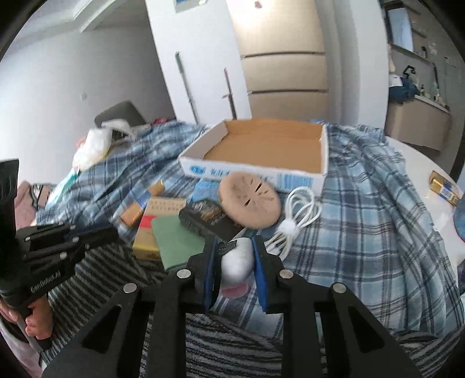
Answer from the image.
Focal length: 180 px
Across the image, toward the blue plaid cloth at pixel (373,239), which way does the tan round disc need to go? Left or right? right
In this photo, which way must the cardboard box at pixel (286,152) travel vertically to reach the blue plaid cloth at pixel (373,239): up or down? down
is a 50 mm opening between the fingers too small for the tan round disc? yes
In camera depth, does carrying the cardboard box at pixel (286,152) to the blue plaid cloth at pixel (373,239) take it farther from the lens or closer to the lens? closer
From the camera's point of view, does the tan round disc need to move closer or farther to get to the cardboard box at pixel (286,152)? farther
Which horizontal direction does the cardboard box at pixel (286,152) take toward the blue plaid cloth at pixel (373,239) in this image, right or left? right
